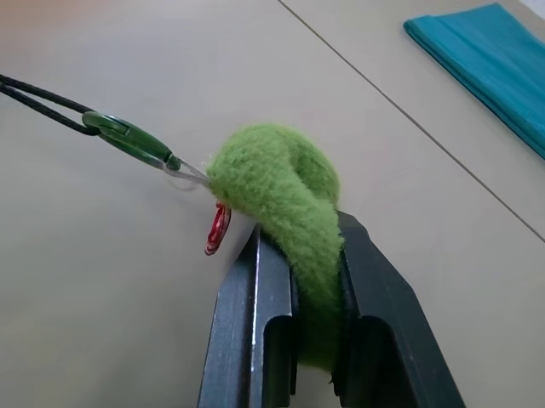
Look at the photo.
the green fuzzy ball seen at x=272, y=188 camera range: 2.9 inches
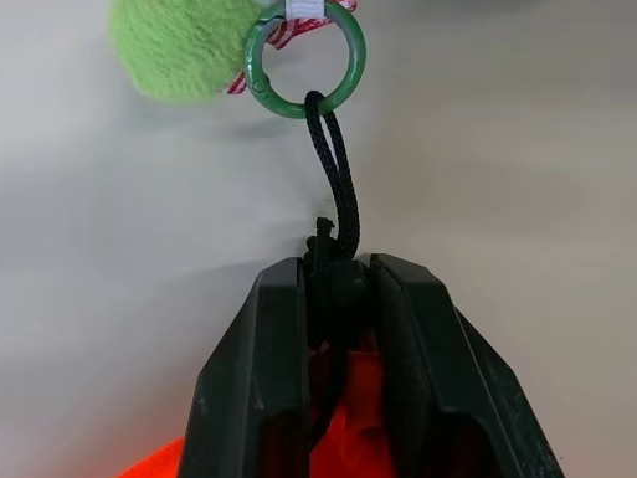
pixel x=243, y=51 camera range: 3.9 inches
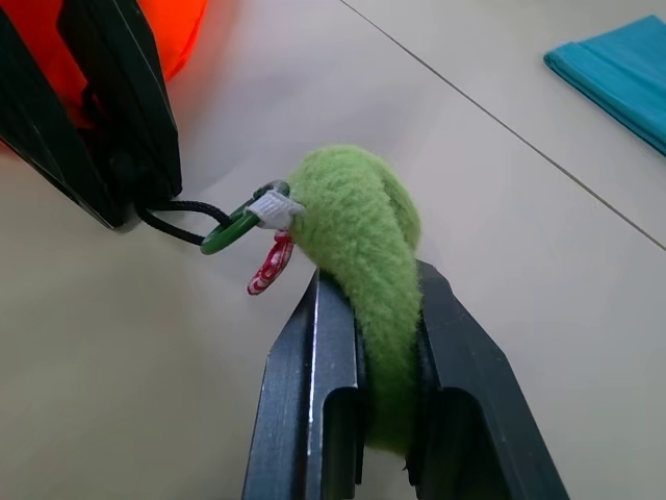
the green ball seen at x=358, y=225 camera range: 2.8 inches
